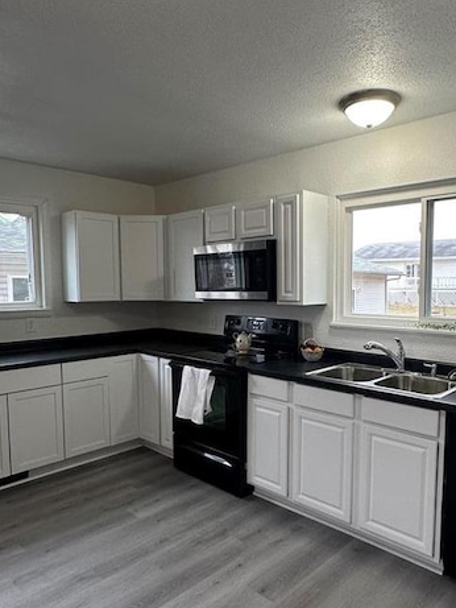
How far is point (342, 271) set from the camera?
3.45 m

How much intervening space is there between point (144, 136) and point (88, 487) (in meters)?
2.55

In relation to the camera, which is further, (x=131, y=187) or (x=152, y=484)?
(x=131, y=187)

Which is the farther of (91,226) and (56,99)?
(91,226)

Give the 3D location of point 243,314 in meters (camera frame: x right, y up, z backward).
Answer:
(0.15, -0.10, -4.08)

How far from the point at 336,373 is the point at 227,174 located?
6.93ft

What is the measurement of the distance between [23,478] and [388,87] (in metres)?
3.57

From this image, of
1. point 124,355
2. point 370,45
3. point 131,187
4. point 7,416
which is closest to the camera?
point 370,45

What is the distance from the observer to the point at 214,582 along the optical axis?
228cm

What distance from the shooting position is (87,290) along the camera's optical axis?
4230mm

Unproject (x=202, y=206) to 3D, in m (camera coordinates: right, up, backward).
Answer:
(-0.23, 0.91, -4.49)

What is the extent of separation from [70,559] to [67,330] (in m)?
2.27

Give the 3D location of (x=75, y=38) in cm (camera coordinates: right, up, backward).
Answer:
(-64, 113, -210)

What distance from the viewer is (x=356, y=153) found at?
3.28m

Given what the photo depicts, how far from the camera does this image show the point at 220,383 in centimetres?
330

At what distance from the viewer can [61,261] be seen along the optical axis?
433 centimetres

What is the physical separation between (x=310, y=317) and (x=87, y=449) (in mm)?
2078

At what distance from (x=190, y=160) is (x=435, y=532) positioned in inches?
127

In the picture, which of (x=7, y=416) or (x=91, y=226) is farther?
(x=91, y=226)

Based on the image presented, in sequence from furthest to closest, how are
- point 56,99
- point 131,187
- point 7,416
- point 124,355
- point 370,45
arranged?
point 131,187
point 124,355
point 7,416
point 56,99
point 370,45

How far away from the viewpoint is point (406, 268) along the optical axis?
3.10 m

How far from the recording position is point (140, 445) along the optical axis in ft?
13.9

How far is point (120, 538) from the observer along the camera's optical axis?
2.71 m
